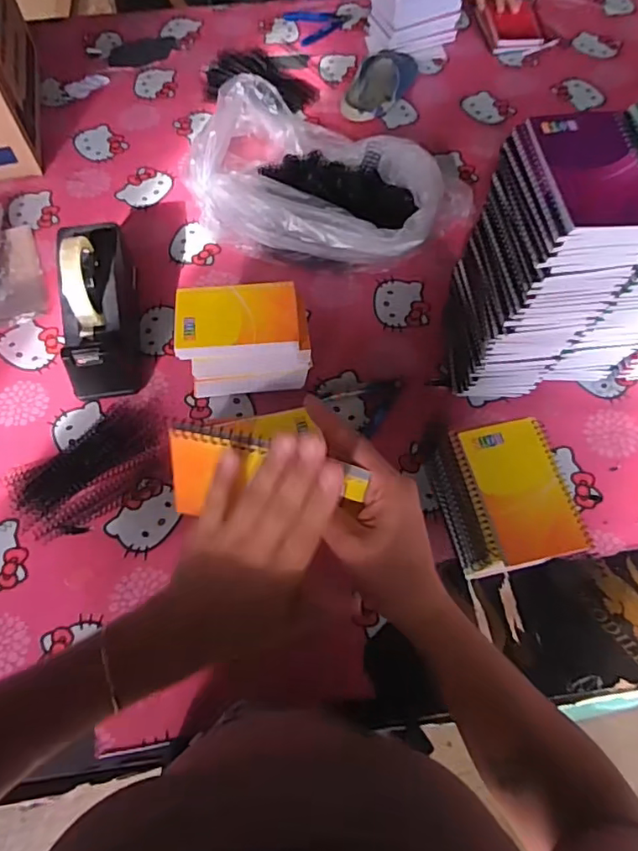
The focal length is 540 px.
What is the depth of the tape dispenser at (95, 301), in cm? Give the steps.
Opposite edges: (90, 225), (106, 398)
Physical size: about 20.6 cm
Apparent size = sqrt((106 - 90)^2 + (398 - 225)^2) = 174 px
Depth = focal length * physical size / apparent size = 540 * 20.6 / 174 = 63.9 cm
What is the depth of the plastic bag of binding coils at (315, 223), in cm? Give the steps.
Opposite edges: (212, 112), (466, 218)
Physical size: about 38.0 cm
Apparent size = sqrt((466 - 212)^2 + (218 - 112)^2) = 275 px
Depth = focal length * physical size / apparent size = 540 * 38.0 / 275 = 74.6 cm
